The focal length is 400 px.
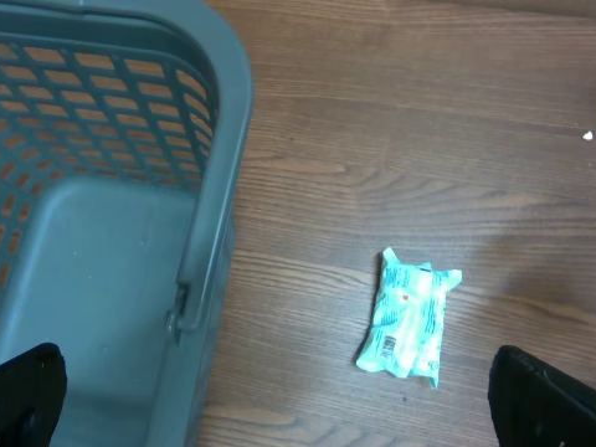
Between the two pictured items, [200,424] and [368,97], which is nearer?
[200,424]

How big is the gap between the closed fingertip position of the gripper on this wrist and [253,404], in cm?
35.9

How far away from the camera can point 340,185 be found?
480 mm

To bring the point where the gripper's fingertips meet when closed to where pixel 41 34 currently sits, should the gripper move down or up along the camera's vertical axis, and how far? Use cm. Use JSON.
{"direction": "up", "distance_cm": 14.7}

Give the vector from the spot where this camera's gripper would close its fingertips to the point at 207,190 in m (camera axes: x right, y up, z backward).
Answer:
(-0.035, 0.049, -0.088)

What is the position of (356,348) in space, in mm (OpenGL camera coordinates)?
(62, -133, -432)

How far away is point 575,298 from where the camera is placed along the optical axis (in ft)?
1.464

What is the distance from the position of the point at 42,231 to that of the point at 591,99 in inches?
26.55

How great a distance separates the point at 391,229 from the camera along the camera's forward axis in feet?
1.530

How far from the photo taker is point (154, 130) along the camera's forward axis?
0.333 m

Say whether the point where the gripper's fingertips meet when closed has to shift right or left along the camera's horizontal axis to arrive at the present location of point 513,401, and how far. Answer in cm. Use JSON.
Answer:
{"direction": "right", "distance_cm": 4.9}

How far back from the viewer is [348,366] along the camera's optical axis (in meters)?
0.427

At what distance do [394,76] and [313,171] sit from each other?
16.6 centimetres

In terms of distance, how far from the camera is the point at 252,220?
1.537 feet

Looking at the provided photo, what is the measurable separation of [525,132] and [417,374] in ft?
1.034

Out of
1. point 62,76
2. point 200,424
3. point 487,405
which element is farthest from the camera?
point 200,424

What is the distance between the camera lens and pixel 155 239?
0.450 metres

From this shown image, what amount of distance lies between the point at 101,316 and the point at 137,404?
0.102m

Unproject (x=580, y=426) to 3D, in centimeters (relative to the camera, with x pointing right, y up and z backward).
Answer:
(4.5, -3.2, -6.6)

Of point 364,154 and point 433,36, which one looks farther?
point 433,36

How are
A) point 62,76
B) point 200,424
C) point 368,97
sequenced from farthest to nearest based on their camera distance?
point 368,97 → point 200,424 → point 62,76

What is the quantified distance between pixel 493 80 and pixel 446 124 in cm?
8.9

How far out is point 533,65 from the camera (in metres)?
0.522

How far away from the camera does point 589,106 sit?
0.507 meters

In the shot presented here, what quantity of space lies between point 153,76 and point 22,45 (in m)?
0.081

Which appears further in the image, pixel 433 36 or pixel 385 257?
pixel 433 36

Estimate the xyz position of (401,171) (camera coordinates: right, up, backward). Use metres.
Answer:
(0.121, 0.061, -0.485)
